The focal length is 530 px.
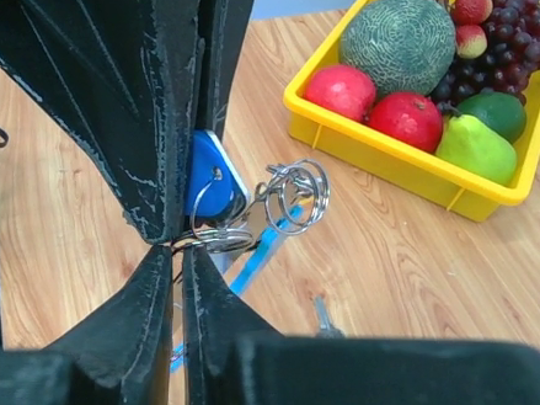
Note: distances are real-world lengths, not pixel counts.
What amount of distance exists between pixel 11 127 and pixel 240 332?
0.552m

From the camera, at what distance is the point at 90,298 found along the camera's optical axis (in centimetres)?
44.6

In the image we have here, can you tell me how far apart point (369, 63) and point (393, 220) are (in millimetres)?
169

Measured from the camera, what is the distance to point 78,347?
75 millimetres

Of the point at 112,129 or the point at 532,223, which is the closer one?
the point at 112,129

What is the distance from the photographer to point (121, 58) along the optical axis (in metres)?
0.112

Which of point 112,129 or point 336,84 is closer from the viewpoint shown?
point 112,129

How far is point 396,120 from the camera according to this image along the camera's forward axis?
1.826ft

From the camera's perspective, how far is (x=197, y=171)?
125mm

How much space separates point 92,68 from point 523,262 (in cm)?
53.1

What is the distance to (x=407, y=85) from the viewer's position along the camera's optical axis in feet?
1.940

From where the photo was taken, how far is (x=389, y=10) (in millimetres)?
581

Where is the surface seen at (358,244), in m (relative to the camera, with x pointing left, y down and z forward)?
(-0.083, 0.040, 0.535)

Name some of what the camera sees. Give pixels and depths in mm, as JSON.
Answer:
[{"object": "blue-headed key", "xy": [209, 180], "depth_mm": 124}]

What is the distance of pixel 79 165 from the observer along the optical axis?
0.533 meters

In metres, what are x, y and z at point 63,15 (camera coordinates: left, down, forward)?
(0.045, -0.041, 0.109)

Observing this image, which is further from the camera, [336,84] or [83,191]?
[336,84]

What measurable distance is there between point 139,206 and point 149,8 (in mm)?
57
